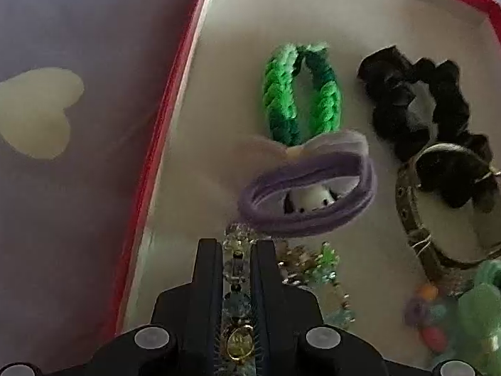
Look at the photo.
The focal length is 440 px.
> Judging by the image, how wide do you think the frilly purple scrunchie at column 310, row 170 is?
3 cm.
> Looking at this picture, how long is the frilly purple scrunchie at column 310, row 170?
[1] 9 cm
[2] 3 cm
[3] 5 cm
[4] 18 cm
[3] 5 cm
